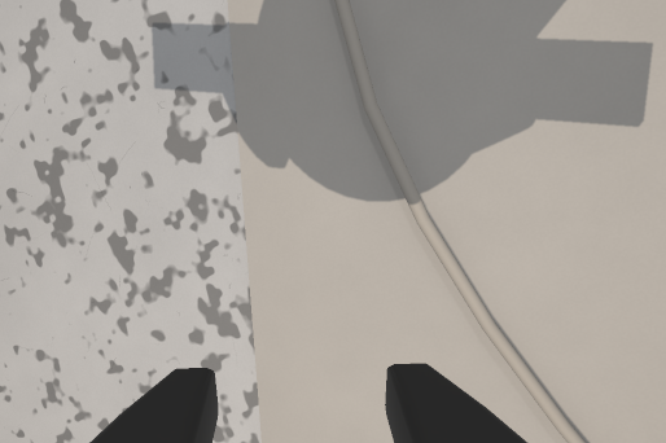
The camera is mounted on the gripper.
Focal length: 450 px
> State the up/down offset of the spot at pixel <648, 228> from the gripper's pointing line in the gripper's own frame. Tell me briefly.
0.9 cm up in the tool frame.
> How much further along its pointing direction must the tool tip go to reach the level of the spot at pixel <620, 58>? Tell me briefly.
7.2 cm or so.
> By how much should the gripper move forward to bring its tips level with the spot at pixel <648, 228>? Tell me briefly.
5.9 cm more.
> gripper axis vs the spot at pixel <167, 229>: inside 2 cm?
no
